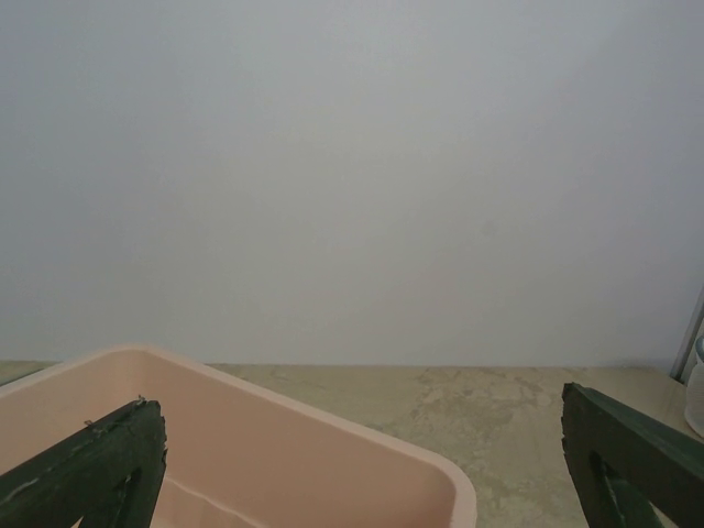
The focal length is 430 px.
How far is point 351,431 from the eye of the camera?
0.911 feet

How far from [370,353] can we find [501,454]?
0.239 meters

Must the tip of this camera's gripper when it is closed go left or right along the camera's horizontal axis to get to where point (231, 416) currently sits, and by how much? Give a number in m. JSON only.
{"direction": "left", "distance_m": 0.090}

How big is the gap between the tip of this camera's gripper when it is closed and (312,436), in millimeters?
212

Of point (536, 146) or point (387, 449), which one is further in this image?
point (536, 146)

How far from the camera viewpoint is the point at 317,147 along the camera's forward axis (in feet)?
1.820

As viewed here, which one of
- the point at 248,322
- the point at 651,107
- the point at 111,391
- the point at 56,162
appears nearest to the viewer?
the point at 111,391

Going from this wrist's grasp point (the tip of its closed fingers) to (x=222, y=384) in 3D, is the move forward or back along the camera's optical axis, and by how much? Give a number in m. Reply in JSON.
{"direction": "forward", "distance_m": 0.216}

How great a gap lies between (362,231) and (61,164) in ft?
1.233

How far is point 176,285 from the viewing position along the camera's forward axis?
56.8cm

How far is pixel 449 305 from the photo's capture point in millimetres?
678

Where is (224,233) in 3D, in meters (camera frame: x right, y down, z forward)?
(-0.168, -0.042, 0.563)

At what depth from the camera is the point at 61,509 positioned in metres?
0.065

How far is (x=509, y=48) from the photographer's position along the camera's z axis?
569mm

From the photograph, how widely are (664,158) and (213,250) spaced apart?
0.713 metres

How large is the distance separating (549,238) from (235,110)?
0.505m

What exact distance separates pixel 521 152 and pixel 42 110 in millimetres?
610

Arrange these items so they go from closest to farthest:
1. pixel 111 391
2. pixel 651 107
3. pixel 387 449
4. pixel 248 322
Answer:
pixel 387 449 < pixel 111 391 < pixel 248 322 < pixel 651 107

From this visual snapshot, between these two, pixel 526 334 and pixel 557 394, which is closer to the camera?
pixel 557 394

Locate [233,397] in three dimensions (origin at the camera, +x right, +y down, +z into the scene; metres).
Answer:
(-0.087, 0.095, 0.309)

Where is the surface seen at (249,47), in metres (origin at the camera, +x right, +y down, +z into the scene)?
(-0.122, -0.255, 0.499)

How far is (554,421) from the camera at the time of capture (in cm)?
58.9

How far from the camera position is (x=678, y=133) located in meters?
0.676

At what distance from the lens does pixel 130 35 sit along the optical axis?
469 millimetres

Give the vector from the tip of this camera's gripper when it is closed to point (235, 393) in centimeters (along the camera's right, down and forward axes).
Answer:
(-8.6, 5.8, 21.3)

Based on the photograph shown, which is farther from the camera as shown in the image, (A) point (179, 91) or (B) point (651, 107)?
(B) point (651, 107)

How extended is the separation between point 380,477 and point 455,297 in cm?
43.7
